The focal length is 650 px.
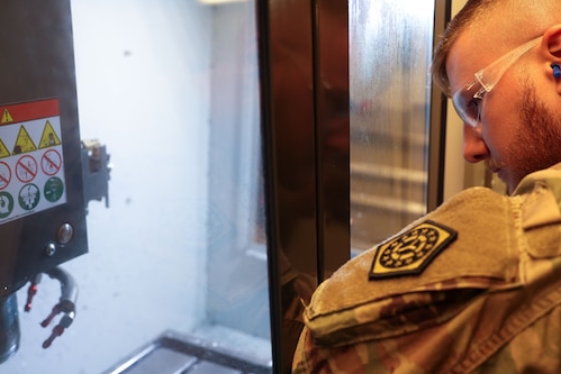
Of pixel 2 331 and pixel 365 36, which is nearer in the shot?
pixel 2 331

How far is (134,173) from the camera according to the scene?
4.16 feet

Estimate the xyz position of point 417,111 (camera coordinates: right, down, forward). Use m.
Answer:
(0.29, -0.16, 1.40)

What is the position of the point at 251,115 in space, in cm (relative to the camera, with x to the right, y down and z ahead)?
(-5, -11, 105)

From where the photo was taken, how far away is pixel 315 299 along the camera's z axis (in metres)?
0.67

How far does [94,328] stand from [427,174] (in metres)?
0.80

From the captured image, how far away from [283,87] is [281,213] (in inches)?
6.5

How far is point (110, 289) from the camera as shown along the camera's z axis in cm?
135

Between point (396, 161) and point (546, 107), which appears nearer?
point (546, 107)

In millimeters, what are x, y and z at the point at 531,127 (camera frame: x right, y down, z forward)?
(356, -84, 914)

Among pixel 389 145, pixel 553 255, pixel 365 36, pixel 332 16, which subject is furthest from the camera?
pixel 389 145

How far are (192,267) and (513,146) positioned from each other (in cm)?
68

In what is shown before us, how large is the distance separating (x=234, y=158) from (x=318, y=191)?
1.01 feet

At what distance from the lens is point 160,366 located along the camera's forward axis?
1391 mm

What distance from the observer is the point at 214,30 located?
115cm

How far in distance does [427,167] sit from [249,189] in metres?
0.54

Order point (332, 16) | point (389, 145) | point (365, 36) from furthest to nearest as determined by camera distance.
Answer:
point (389, 145) → point (365, 36) → point (332, 16)

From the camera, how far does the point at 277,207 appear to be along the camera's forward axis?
2.80 ft

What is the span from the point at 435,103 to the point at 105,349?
892mm

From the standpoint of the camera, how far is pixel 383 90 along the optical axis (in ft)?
4.00

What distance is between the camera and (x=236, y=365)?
134 cm

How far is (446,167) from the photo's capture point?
61.0 inches

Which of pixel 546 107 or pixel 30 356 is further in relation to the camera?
pixel 30 356
